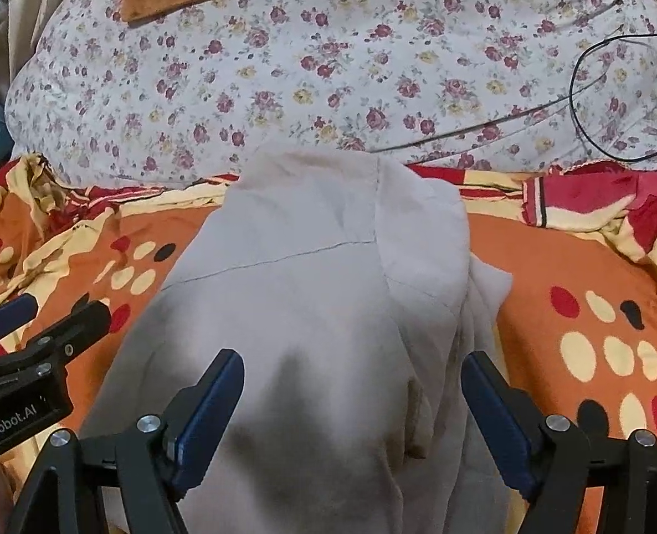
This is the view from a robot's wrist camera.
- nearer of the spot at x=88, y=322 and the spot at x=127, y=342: the spot at x=88, y=322
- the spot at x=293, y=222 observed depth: 23 cm
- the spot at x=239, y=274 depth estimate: 20 cm
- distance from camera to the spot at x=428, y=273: 18 cm
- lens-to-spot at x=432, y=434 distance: 12 cm
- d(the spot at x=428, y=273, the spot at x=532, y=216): 23 cm
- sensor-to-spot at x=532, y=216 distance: 33 cm
